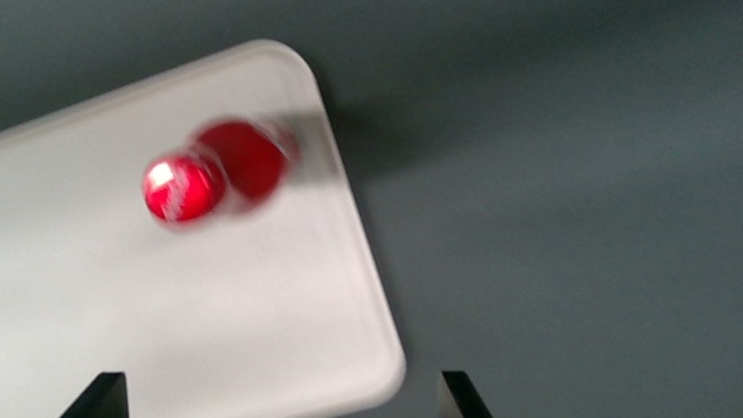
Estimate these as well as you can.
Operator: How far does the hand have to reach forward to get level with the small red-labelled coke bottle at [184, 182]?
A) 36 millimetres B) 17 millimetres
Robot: A)
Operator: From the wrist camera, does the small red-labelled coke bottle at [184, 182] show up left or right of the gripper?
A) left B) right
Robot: A)
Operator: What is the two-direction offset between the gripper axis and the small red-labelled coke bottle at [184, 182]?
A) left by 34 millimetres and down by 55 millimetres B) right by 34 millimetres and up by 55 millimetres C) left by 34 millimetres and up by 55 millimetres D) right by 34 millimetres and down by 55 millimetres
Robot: C)
